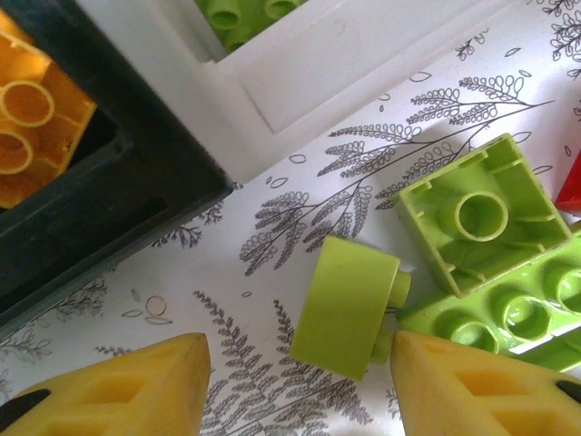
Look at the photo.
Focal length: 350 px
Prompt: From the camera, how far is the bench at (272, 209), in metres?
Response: 0.120

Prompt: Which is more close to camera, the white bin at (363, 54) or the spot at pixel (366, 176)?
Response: white bin at (363, 54)

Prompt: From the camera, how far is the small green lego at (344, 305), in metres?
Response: 0.086

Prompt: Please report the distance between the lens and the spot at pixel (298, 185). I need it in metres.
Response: 0.119

